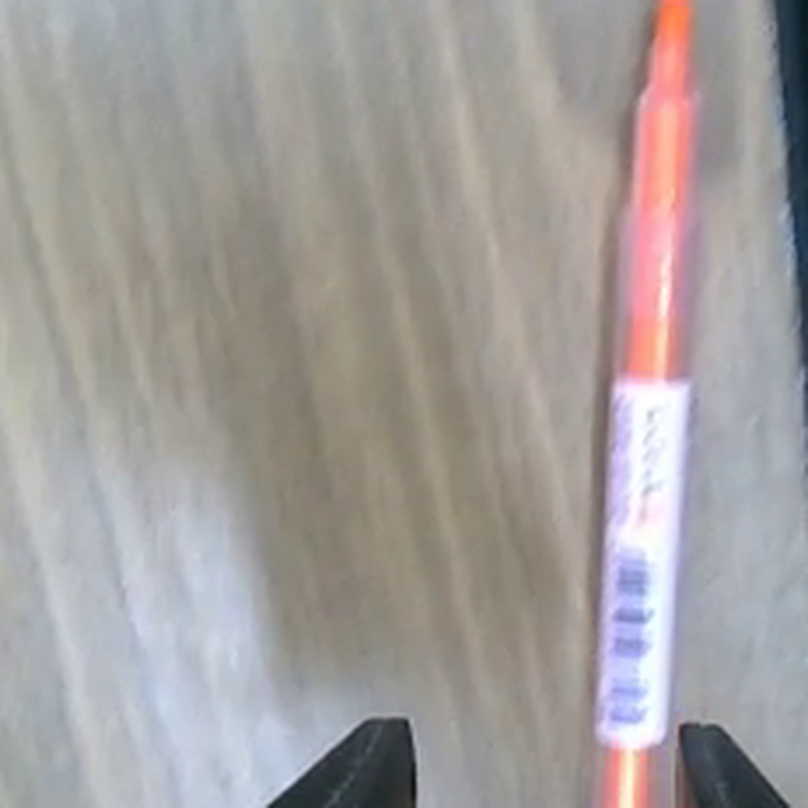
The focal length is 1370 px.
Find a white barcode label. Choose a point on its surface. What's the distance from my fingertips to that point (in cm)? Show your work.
Where the fingertips would meet: at (541, 756), depth ≈ 14.9 cm
White barcode label: at (648, 407), depth ≈ 17.3 cm
Ahead = object depth − fingertip depth = 17.3 − 14.9 = 2.4 cm
Right of the fingertips ≈ 1.2 cm
Down from the fingertips ≈ -4.1 cm
Distance = √(ahead² + right² + down²) = √(2.4² + 1.2² + (-4.1)²) = 4.9 cm
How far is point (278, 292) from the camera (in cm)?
17.0
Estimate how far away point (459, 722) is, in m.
0.19
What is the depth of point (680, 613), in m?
0.19
